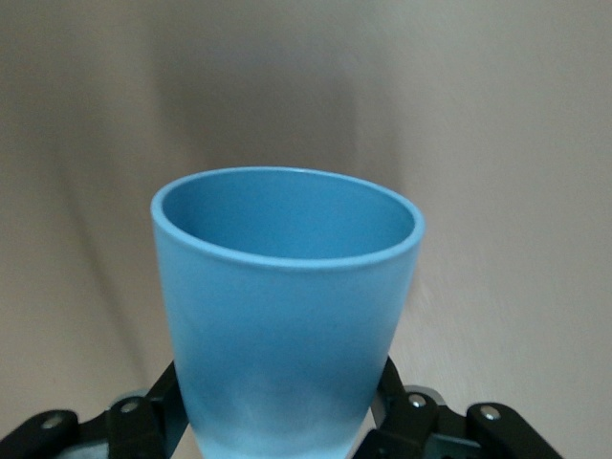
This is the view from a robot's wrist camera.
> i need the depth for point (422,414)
10.6 cm, roughly.
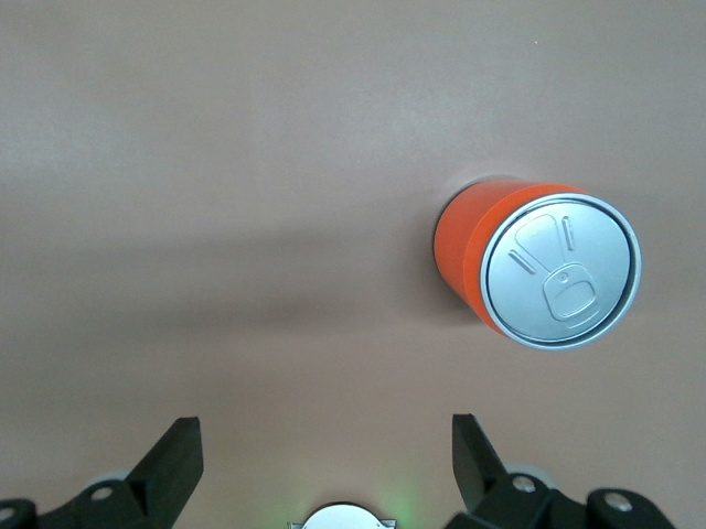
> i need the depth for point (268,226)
62.1 cm, roughly.
